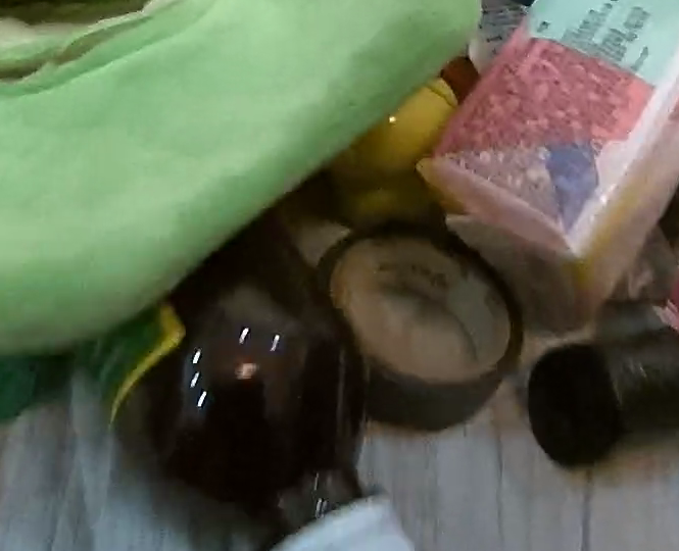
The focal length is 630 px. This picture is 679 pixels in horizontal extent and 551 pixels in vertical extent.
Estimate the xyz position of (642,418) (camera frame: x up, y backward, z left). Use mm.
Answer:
(-26, -120, -65)

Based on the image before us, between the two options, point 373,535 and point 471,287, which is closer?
point 373,535

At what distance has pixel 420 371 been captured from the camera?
0.13 m

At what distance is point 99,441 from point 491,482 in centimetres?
8.5

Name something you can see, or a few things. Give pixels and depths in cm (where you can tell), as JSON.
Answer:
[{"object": "green plush pouch", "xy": [68, 130]}, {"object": "dark tape roll", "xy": [426, 334], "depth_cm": 13.3}, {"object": "brown glass bottle", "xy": [252, 405]}]

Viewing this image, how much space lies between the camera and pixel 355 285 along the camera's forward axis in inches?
5.17

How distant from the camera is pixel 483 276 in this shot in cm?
13.3

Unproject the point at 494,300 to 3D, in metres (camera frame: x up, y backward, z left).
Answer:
(-0.004, -0.132, -0.033)

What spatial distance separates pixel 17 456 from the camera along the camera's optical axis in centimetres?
11.6

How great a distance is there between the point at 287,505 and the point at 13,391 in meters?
0.06

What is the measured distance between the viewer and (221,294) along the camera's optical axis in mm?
104

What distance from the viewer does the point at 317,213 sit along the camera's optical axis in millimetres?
142

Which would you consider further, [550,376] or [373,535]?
[550,376]

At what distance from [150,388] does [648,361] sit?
0.10 m

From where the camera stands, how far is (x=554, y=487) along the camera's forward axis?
0.430ft

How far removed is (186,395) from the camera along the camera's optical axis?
0.10 meters

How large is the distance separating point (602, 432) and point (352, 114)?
8.1 centimetres
